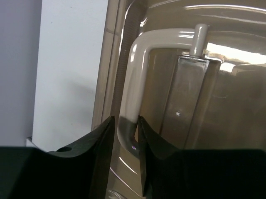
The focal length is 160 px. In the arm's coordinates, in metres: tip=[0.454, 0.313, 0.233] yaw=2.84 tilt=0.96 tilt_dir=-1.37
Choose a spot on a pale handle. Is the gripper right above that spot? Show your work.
Pale handle: pixel (137, 70)
Spot straight below the gripper: (126, 120)
Error right in the image ≈ 0.014 m
Error up in the image ≈ 0.043 m
Image right, in the arm's axes = (cos(yaw), sin(yaw)) = (cos(2.84), sin(2.84)) = (-0.955, 0.297)
Image up, in the arm's axes = (-sin(yaw), cos(yaw)) = (-0.297, -0.955)
Move = error right × image right + error up × image up = 0.014 × (-0.955, 0.297) + 0.043 × (-0.297, -0.955) = (-0.026, -0.037) m
Goal = tip + move = (0.454, 0.313) + (-0.026, -0.037) = (0.428, 0.276) m
Length of the move = √((-0.026)² + (-0.037)²) = 0.045 m
Lined up (within 0.02 m)? 0.045 ≥ 0.02, so no
